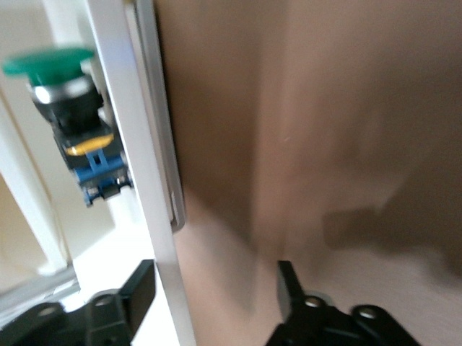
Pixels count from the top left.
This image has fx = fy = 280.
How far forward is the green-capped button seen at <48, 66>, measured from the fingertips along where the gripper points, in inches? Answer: 0.6
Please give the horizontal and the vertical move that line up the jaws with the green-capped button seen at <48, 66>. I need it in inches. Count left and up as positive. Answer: 4.0, 5.0
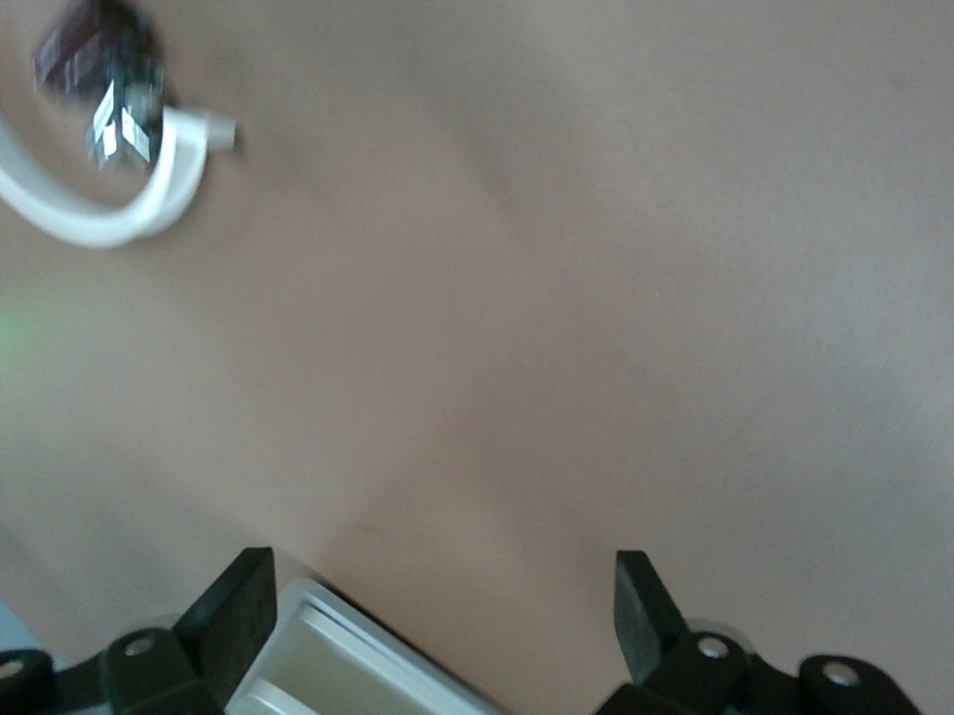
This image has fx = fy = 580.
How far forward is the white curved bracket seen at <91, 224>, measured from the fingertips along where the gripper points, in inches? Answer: 7.4
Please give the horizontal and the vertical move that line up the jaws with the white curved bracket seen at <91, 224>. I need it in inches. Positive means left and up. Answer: 8.7, 5.1
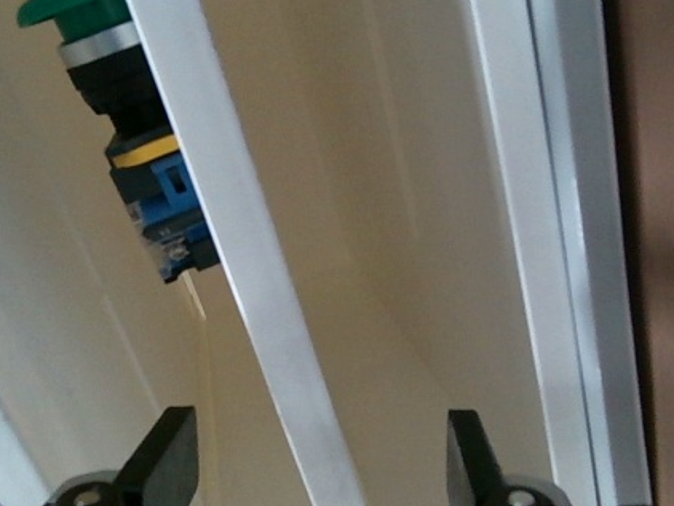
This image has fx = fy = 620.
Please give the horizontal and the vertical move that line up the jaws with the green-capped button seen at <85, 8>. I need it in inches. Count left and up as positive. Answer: 2.1, 4.5
